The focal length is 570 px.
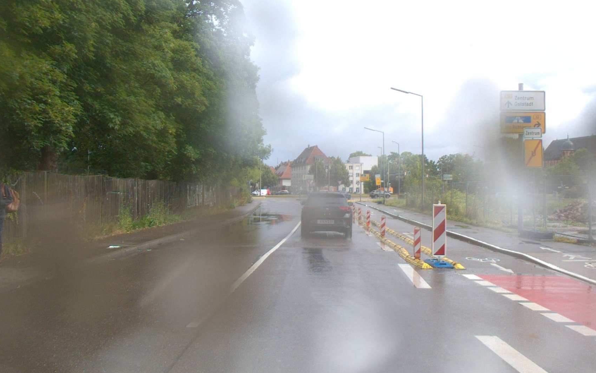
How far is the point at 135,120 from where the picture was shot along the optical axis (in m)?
16.4

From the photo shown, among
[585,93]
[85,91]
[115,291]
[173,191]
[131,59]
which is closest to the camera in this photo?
[115,291]

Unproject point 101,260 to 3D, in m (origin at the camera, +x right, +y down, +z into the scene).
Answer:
(-4.56, 1.63, 13.34)

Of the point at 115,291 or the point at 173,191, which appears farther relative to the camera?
the point at 173,191

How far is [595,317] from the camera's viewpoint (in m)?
7.29

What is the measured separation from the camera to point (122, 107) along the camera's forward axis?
51.5ft

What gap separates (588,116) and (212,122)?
53.9 ft

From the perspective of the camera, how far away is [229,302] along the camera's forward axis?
7877 mm

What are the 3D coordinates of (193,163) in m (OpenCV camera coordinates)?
(-5.08, -1.07, 27.80)

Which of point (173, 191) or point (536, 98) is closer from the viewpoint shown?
point (536, 98)

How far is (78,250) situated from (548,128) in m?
15.9

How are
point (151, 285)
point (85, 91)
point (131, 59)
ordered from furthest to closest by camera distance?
1. point (131, 59)
2. point (85, 91)
3. point (151, 285)

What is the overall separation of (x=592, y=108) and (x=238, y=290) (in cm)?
1563

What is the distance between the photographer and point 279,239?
1877 cm

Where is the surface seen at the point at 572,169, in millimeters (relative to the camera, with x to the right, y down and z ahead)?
(8973, -521, 18371)

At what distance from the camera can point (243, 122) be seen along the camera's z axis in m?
28.0

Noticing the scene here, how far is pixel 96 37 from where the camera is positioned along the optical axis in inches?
526

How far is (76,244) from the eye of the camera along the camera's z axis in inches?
646

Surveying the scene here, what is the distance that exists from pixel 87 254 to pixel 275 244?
5.41 metres

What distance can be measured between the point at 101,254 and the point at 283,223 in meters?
6.11

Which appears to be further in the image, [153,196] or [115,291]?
[153,196]

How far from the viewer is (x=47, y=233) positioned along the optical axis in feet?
49.2

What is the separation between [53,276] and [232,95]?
18028 mm
